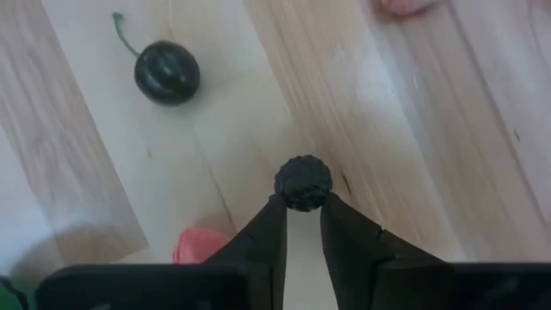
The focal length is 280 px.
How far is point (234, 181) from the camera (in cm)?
12.6
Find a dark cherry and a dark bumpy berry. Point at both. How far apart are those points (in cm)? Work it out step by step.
Dark cherry: pixel (168, 72), depth ≈ 10.8 cm
Dark bumpy berry: pixel (303, 180), depth ≈ 10.6 cm
Gap in the image plane ≈ 6.7 cm
Depth gap = 10.8 - 10.6 = 0.2 cm
Total distance = sqrt(gap in the image plane^2 + depth gap^2) = sqrt(6.7^2 + 0.2^2) = 6.7 cm
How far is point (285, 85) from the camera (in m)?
0.12
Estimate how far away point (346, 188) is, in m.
0.12
